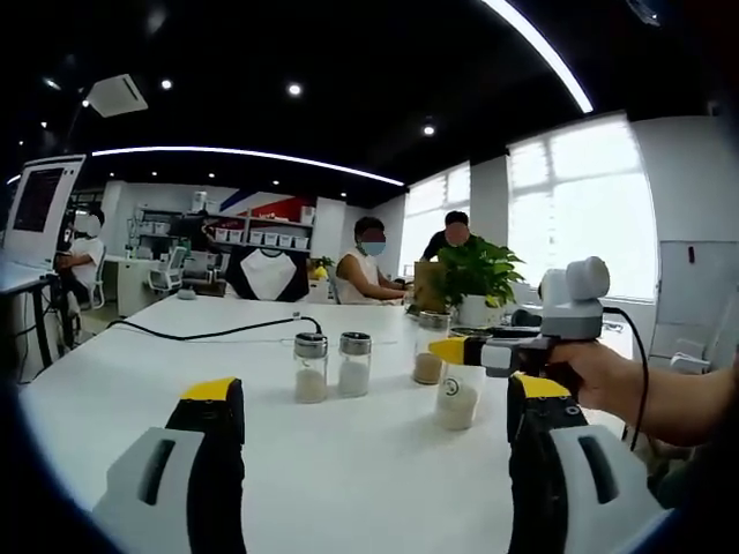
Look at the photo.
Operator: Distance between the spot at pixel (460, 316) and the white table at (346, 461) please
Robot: 84.0 cm
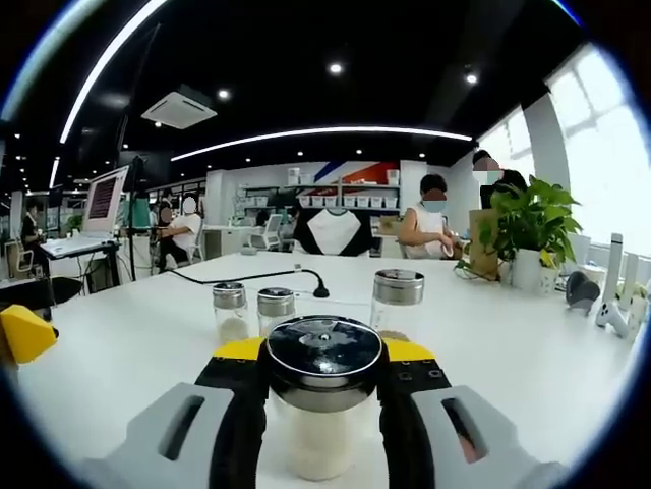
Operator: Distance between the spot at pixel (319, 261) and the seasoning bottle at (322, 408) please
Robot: 87.2 cm
